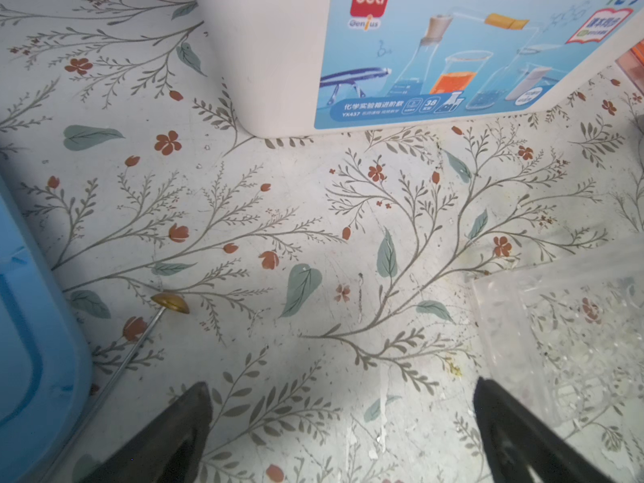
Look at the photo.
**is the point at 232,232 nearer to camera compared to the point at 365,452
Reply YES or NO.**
NO.

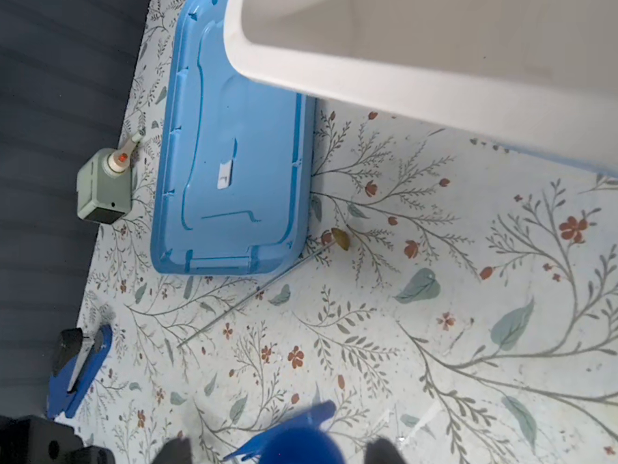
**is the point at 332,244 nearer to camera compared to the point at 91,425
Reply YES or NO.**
YES.

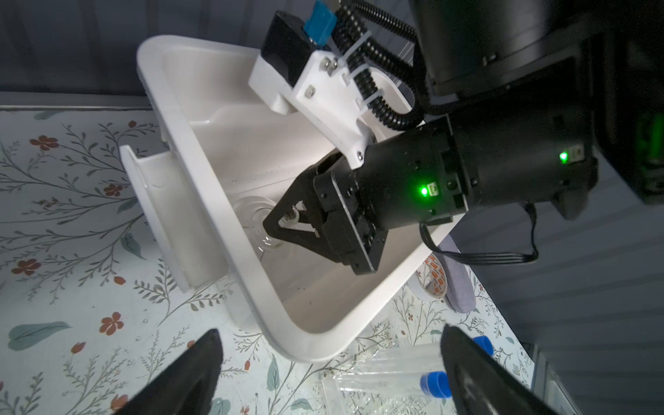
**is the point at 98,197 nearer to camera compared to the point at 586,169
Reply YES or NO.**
NO.

